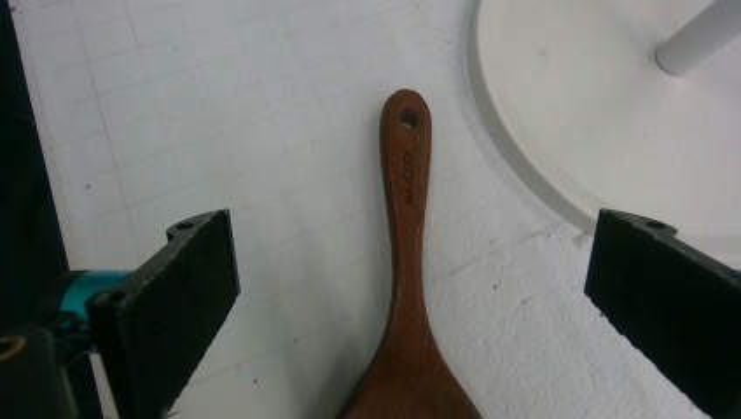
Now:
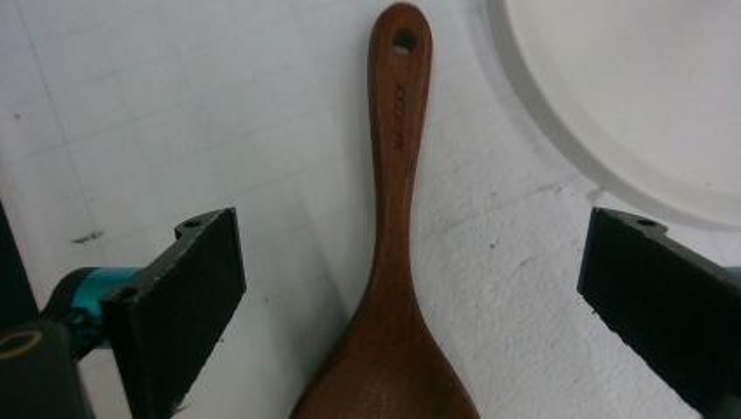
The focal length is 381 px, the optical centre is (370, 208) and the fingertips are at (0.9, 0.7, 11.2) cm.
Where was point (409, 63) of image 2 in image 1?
[414, 135]
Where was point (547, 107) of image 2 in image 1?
[530, 166]
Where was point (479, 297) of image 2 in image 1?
[488, 334]
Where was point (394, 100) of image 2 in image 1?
[403, 164]
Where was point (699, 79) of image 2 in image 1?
[651, 141]
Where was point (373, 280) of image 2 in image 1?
[392, 316]
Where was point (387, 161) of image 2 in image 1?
[399, 213]
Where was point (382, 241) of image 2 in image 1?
[399, 282]
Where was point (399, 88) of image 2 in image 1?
[407, 154]
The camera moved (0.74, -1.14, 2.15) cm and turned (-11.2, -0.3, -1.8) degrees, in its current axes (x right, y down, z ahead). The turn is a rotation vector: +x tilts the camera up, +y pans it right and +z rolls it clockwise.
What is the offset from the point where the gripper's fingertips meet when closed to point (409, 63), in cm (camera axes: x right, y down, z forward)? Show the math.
In image 1: (414, 135)
Lens distortion: small
Without the rotation = (414, 135) rotated by (11.2, 0.3, 1.8) degrees = (422, 55)
Disparity in x = 422 − 409 = 13 px
Pixels from centre = 422 − 370 = 52 px
Depth = (focal length × move right − pixels from centre × move ahead) ÷ disparity = (381 × 0.74 − 52 × 2.15) ÷ 13 = (281.94 − 111.8) ÷ 13 = 170.14 ÷ 13 = 13.1 cm
Right of the camera = (x − centre x) × depth ÷ focal length = (409 − 370) × 13.1 ÷ 381 = 1.3 cm
Down from the camera = (y − centre y) × depth ÷ focal length = (63 − 208) × 13.1 ÷ 381 = -5.0 cm
From the fingertips = (right, down, depth) − fingertips = (1.3, -5.0, 13.1) − (0.9, 0.7, 11.2) = (0.4, -5.7, 1.9) cm
Between the fingers? no
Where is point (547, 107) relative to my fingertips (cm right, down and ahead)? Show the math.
In image 1: (530, 166)
Lens distortion: small
Without the rotation = (530, 166) rotated by (11.2, 0.3, 1.8) degrees = (541, 93)
Disparity in y = 93 − 107 = -14 px
Pixels from centre = 93 − 208 = -115 px
Depth = (focal length × move down − pixels from centre × move ahead) ÷ disparity = (381 × (-1.14) − (-115) × 2.15) ÷ (-14) = (-434.34 − (-247.25)) ÷ (-14) = -187.09 ÷ (-14) = 13.4 cm
Right of the camera = (x − centre x) × depth ÷ focal length = (547 − 370) × 13.4 ÷ 381 = 6.2 cm
Down from the camera = (y − centre y) × depth ÷ focal length = (107 − 208) × 13.4 ÷ 381 = -3.6 cm
From the fingertips = (right, down, depth) − fingertips = (6.2, -3.6, 13.4) − (0.9, 0.7, 11.2) = (5.3, -4.3, 2.2) cm
Between the fingers? no
